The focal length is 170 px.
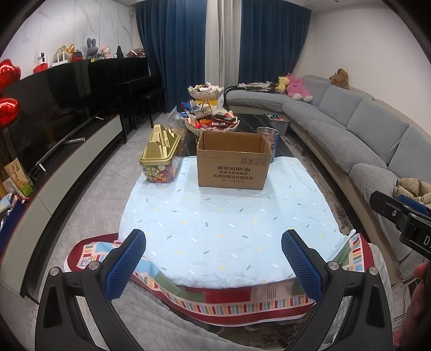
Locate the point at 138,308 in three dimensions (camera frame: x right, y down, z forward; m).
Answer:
(-0.125, 0.208, 0.197)

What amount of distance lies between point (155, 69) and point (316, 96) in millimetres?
2691

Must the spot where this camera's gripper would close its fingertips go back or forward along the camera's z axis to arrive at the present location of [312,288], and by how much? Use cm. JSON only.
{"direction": "back", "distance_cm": 6.9}

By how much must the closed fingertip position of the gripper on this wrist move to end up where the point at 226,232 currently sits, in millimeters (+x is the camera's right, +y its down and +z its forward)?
(37, 102, 321)

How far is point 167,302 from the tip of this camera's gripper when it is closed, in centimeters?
28.3

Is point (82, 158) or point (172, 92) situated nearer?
point (82, 158)

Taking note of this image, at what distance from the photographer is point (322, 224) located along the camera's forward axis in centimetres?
45.1

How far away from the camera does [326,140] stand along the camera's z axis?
1.066 meters

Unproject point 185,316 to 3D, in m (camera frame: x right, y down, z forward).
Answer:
(-0.066, 0.309, 0.294)

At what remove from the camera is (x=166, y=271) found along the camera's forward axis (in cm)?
35.5

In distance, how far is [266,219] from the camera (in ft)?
1.592

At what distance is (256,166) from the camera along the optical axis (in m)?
0.515

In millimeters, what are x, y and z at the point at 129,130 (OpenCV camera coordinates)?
(-1198, -765, 2072)

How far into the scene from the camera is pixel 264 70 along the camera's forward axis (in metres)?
2.324

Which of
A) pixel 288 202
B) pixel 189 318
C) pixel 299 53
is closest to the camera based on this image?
pixel 189 318

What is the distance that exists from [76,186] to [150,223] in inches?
42.22

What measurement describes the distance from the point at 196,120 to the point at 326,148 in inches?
40.11

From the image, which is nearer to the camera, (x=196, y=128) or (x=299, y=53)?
(x=196, y=128)

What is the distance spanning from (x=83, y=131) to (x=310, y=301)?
2.006 m

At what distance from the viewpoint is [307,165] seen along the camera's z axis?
1435mm

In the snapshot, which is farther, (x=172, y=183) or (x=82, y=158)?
(x=82, y=158)

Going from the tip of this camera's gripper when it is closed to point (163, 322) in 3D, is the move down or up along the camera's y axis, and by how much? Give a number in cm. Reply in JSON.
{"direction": "down", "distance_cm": 20.0}

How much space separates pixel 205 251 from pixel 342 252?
1.278 feet

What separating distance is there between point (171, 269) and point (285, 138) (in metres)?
1.983

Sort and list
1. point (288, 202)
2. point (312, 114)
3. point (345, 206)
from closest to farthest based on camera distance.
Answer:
1. point (288, 202)
2. point (345, 206)
3. point (312, 114)

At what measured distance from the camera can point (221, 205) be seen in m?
0.529

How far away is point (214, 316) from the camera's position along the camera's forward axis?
1.125ft
